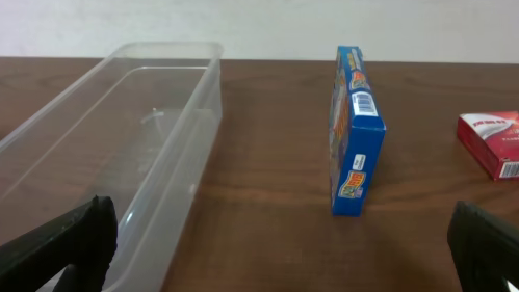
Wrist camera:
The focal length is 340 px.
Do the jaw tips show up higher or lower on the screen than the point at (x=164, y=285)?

higher

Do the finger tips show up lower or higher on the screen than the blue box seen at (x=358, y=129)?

lower

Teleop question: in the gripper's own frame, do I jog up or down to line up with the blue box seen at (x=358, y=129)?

down

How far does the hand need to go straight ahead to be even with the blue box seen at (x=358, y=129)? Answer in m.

0.157 m

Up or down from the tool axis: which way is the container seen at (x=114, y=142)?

down

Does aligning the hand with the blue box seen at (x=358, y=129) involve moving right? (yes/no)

yes

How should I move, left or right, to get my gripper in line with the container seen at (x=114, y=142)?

left

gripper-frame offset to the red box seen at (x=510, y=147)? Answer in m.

0.230 m to the right, 0.110 m down, 0.220 m forward

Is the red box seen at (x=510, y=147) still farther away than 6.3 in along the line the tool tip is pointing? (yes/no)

yes

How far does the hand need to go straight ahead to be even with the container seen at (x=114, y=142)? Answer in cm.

27.2 cm

